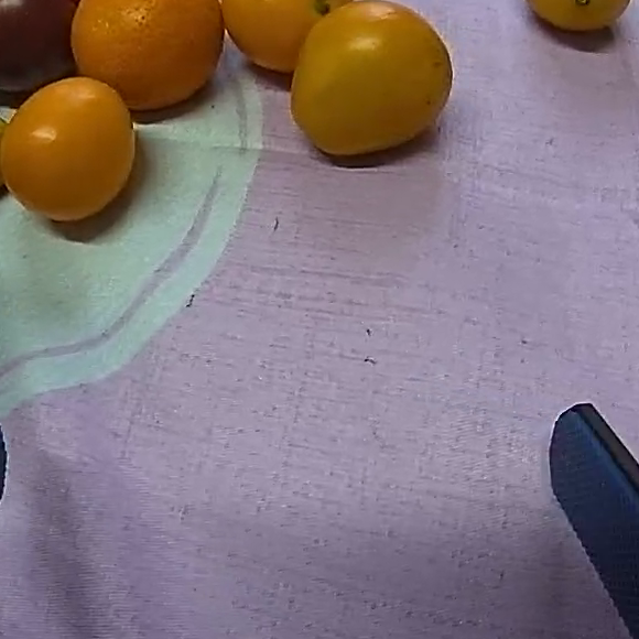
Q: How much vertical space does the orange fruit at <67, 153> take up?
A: The orange fruit at <67, 153> stands 1 inch high.
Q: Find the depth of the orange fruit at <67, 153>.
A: In this image, the depth of the orange fruit at <67, 153> is roughly 6 inches.
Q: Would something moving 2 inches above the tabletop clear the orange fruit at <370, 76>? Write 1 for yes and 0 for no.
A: 1
